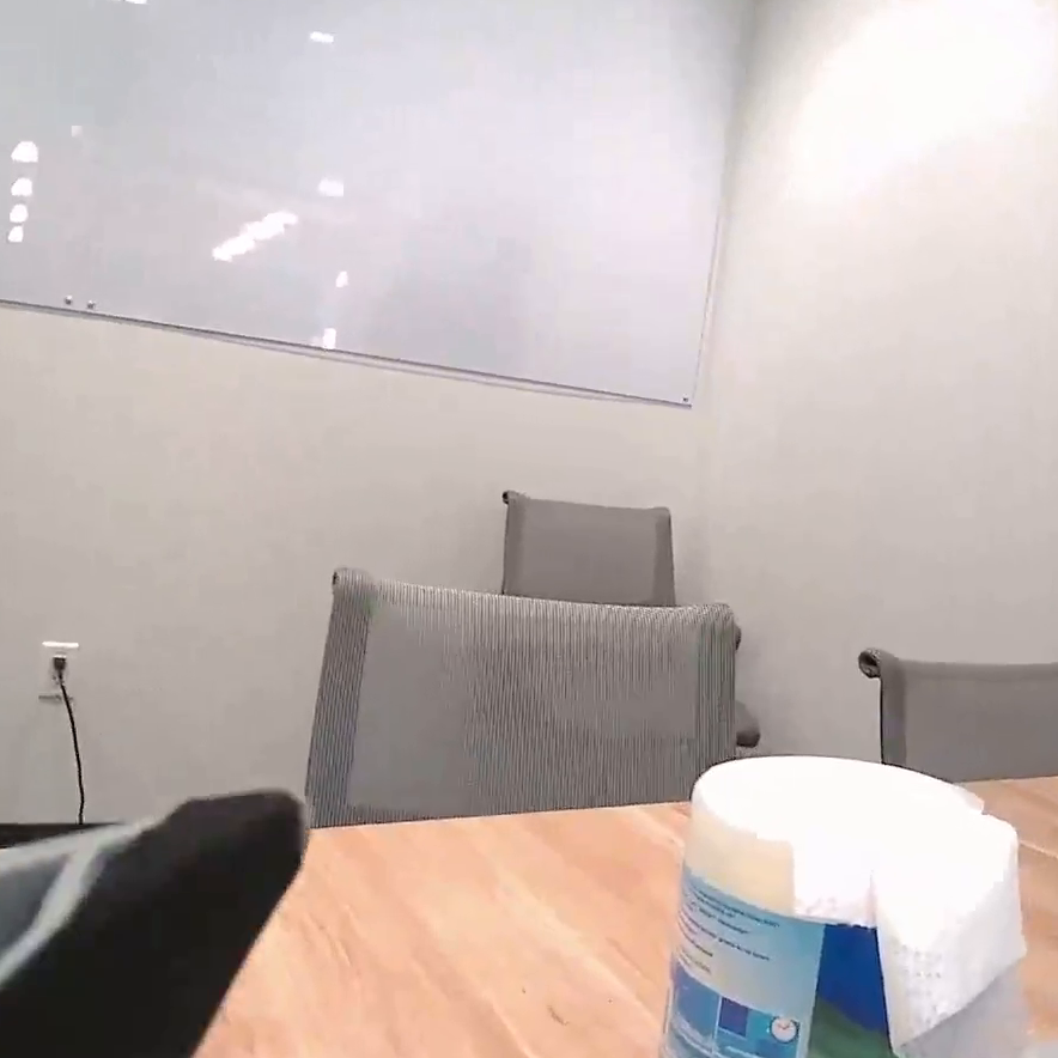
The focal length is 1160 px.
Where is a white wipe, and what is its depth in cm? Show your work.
Location: (904, 850)
Opposite edges: (760, 758), (1023, 1005)
Size in pixels = √((1023 - 760)² + (1005 - 758)²) = 361 px
Real size ≈ 12.9 cm
Depth = focal length × real size / size in pixels = 1160 × 12.9 / 361 = 41.5 cm
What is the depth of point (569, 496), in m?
2.908
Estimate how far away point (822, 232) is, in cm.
264.1
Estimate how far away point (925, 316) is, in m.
2.305
